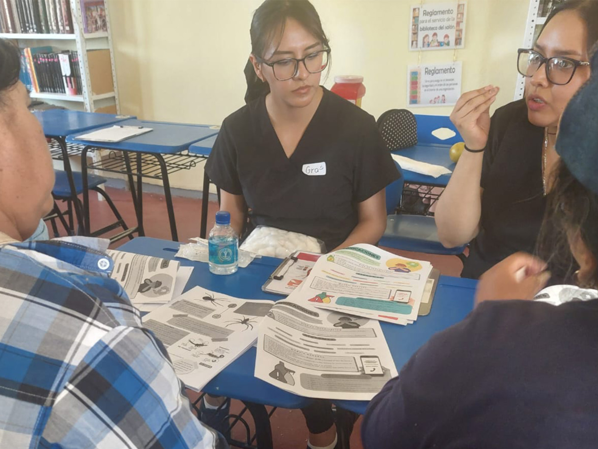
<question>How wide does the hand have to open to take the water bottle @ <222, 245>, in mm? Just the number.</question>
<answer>53</answer>
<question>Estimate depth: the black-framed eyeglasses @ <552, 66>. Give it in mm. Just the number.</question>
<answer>1191</answer>
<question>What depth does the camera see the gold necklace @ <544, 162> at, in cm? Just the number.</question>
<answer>128.6</answer>
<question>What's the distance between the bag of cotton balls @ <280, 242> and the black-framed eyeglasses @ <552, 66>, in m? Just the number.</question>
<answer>0.659</answer>
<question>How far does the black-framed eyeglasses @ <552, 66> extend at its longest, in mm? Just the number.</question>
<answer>134</answer>
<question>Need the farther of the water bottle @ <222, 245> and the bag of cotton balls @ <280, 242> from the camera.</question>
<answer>bag of cotton balls</answer>
